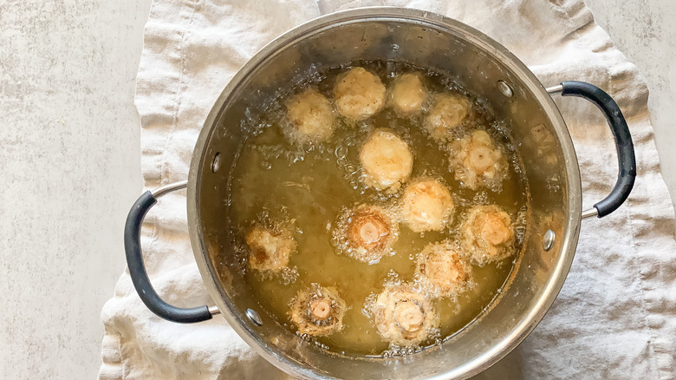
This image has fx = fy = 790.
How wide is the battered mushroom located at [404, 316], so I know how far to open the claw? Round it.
Approximately 2 inches

